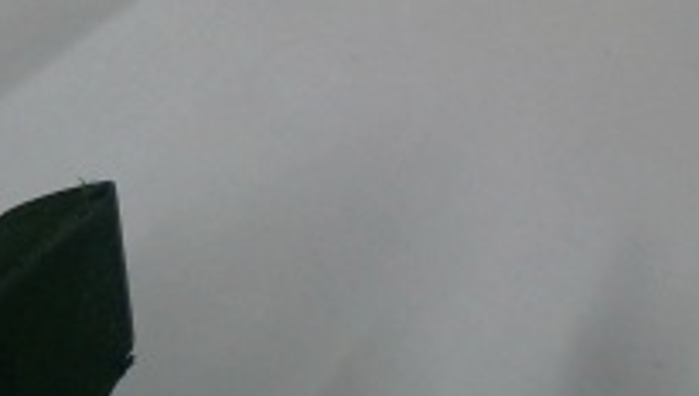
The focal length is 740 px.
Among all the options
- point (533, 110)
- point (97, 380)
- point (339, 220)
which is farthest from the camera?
point (533, 110)

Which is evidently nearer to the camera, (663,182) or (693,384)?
(693,384)

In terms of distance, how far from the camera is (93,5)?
0.658ft

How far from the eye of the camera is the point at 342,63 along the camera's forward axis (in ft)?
0.625

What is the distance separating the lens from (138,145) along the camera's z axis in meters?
0.172

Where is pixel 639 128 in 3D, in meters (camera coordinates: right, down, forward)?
(0.073, -0.018, 0.180)

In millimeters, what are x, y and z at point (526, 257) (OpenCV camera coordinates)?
(38, 13, 156)

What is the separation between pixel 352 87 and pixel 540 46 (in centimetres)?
5.4

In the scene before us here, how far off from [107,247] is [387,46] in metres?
0.124

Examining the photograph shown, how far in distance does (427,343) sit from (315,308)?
2.3 cm

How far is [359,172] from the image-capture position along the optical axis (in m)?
0.169

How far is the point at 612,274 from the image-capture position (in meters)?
0.155

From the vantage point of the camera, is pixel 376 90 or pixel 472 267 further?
pixel 376 90

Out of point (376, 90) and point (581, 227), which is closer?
point (581, 227)

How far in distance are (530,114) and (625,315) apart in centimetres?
5.7

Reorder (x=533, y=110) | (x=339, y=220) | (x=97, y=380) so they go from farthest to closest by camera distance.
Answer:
1. (x=533, y=110)
2. (x=339, y=220)
3. (x=97, y=380)

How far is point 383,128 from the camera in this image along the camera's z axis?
0.582 ft

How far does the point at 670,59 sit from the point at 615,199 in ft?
0.183

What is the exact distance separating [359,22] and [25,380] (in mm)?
147

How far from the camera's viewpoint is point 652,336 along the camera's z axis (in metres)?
0.146

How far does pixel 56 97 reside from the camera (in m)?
0.180

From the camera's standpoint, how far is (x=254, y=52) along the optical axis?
7.54 inches

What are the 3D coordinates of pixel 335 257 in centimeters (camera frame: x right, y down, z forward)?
(-0.2, 1.2, 15.6)
